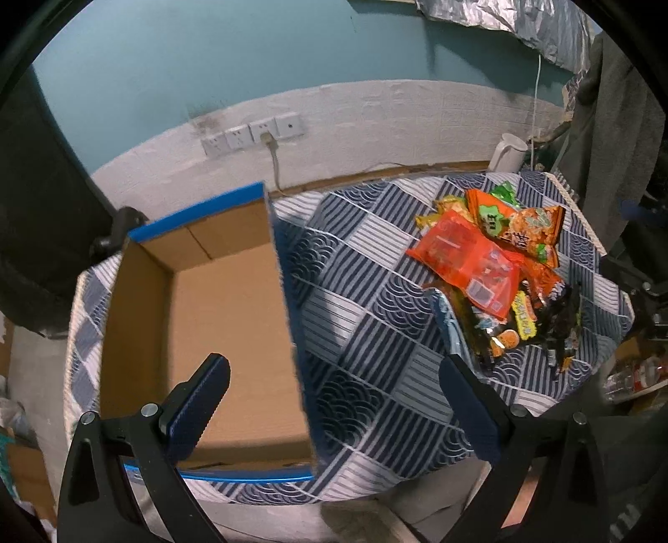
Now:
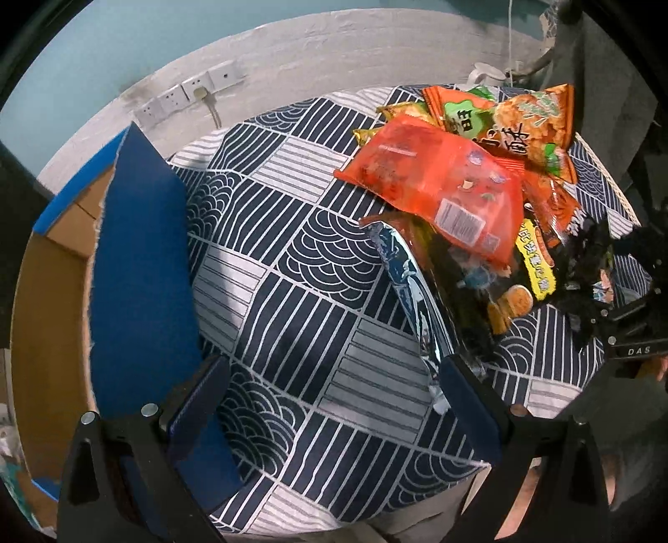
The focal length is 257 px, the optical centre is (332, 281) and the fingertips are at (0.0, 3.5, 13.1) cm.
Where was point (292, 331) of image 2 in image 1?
[378, 350]
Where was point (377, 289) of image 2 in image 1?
[428, 328]
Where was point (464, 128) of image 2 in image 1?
[490, 227]
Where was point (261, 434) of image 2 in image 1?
[349, 416]
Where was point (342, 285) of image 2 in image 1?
[408, 325]
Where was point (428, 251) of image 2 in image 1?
[460, 306]
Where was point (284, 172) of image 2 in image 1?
[369, 242]
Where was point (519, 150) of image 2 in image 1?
[522, 247]
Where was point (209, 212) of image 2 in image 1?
[313, 262]
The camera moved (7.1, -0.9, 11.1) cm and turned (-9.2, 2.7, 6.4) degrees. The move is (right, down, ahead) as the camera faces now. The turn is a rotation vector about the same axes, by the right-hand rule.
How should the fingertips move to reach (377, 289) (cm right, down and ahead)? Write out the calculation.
Same point in image 1: (428, 328)
Lens distortion: too large to triangulate
Estimated depth ~ 18.8 cm
Right of the camera = (x - centre x) * depth / focal length = (377 - 332) * 18.8 / 257 = 3.3 cm
Down from the camera = (y - centre y) * depth / focal length = (289 - 281) * 18.8 / 257 = 0.6 cm
Offset = (right, down, depth) - fingertips = (3.3, 0.6, 18.8) - (0.0, 3.5, 13.1) = (3.3, -2.9, 5.7) cm
Is that point where the fingertips would close? no
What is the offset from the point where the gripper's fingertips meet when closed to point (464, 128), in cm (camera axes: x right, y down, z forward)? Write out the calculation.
Same point in image 1: (490, 227)
Lens distortion: too large to triangulate
Estimated depth ~ 16.8 cm
Right of the camera ~ 11.2 cm
Down from the camera ~ -13.0 cm
Offset = (right, down, depth) - fingertips = (11.2, -13.0, 16.8) - (0.0, 3.5, 13.1) = (11.2, -16.5, 3.7) cm
Is that point where the fingertips would close? no
